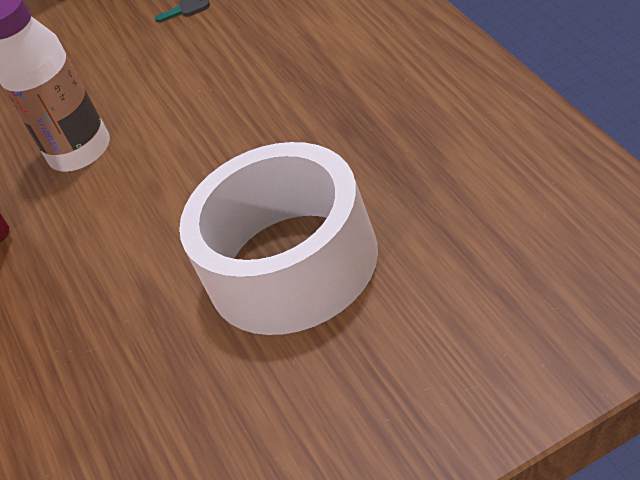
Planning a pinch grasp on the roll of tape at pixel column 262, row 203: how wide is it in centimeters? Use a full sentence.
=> The real width of the roll of tape at pixel column 262, row 203 is roughly 9.4 cm.
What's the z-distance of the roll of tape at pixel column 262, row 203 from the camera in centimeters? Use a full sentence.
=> The roll of tape at pixel column 262, row 203 has a depth from the camera of 70.3 cm.
